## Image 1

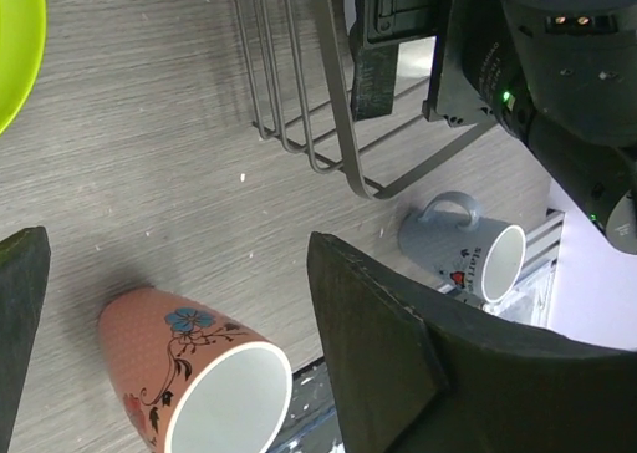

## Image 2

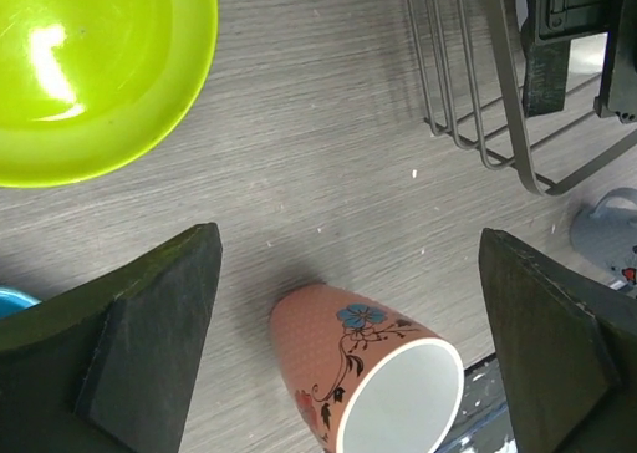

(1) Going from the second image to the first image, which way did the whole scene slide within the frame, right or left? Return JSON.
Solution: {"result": "left"}
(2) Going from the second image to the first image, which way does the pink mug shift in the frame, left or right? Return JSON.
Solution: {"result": "left"}
